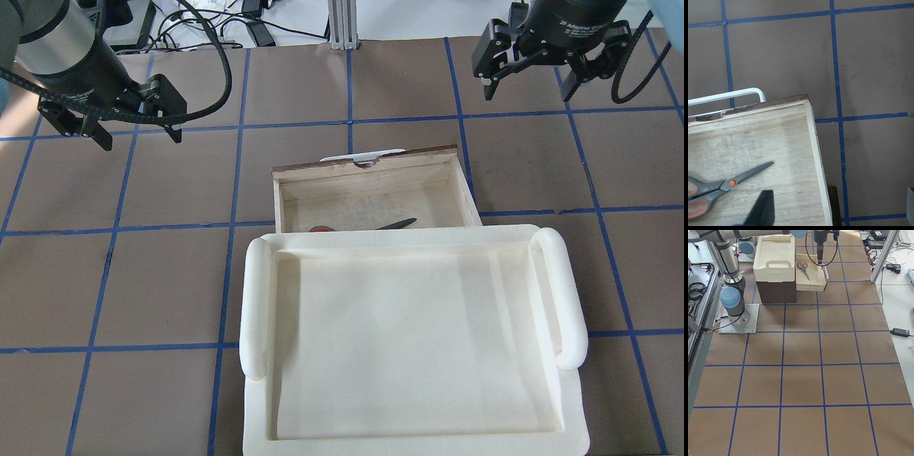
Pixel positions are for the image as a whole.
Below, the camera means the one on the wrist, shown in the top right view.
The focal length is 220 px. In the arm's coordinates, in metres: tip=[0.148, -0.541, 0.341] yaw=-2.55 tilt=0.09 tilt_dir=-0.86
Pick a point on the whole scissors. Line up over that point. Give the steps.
Whole scissors: at (718, 186)
Going straight down, the gripper lands at: (831, 136)
Error right in the picture ≈ -0.201 m
Error up in the picture ≈ -0.068 m
Picture right, in the arm's axes = (cos(yaw), sin(yaw)) = (cos(-2.55), sin(-2.55)) = (-0.830, -0.558)
Picture up, in the arm's axes = (-sin(yaw), cos(yaw)) = (0.558, -0.830)
Move = error right × picture right + error up × picture up = -0.201 × (-0.830, -0.558) + (-0.068) × (0.558, -0.830) = (0.129, 0.169) m
New position = tip + move = (0.148, -0.541) + (0.129, 0.169) = (0.277, -0.372) m
Distance to move = √(0.129² + 0.169²) = 0.213 m
Lined up already (within 0.02 m)? 0.213 ≥ 0.02, so no
